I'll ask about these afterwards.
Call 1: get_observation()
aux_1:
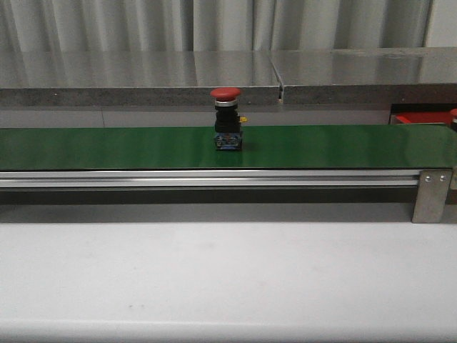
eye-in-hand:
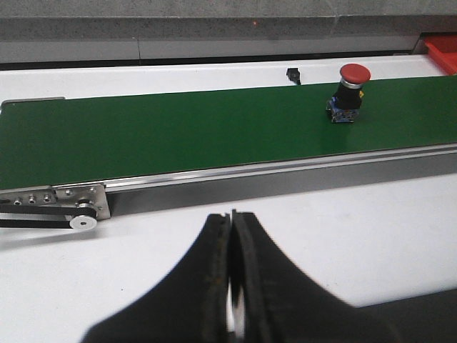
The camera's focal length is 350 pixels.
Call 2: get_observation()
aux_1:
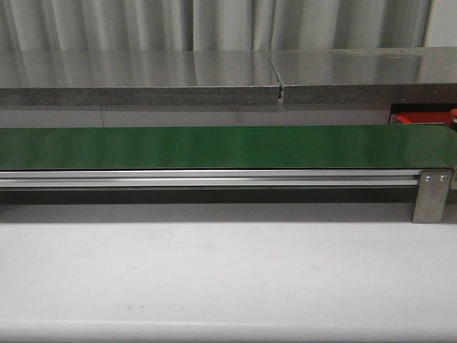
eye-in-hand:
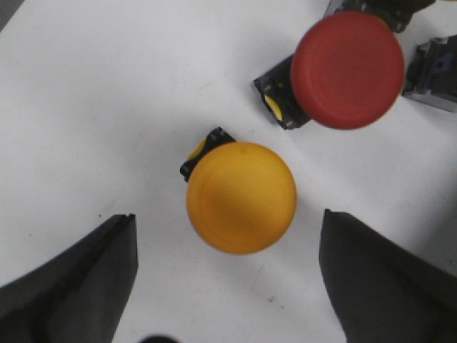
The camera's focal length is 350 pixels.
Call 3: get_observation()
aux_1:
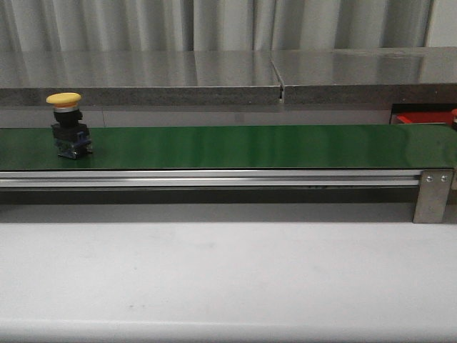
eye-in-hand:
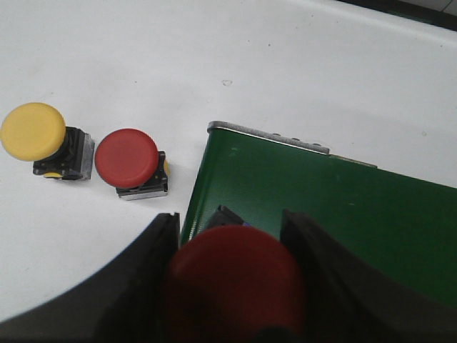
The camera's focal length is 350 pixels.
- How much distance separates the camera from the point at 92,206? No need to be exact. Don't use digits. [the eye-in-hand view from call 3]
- Eleven inches
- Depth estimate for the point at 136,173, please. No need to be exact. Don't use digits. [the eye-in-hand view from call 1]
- Sixteen inches
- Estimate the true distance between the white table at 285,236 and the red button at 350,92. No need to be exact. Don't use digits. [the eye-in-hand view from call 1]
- Eight inches
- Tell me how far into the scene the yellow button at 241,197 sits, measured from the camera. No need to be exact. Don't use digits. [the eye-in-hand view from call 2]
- Five inches
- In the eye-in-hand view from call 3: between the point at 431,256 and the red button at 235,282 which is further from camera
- The point at 431,256
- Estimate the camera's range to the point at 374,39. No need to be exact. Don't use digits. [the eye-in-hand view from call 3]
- Thirteen inches
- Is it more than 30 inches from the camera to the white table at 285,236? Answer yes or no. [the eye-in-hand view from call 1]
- No
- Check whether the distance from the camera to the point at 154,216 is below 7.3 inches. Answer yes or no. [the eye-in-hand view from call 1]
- No
